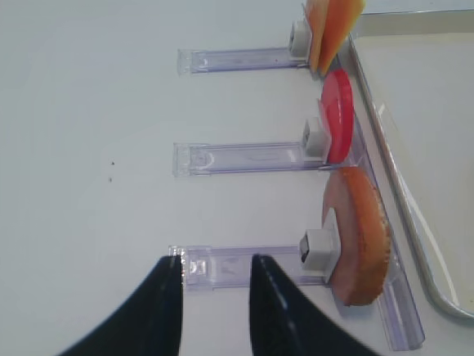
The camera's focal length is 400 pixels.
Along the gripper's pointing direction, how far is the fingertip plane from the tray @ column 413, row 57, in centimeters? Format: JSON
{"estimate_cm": 38.2}

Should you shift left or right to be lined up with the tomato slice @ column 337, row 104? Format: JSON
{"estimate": "right"}

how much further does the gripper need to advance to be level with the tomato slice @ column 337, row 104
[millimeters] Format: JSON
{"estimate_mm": 235}

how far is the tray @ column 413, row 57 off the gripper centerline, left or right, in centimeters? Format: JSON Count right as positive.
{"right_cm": 23.5}

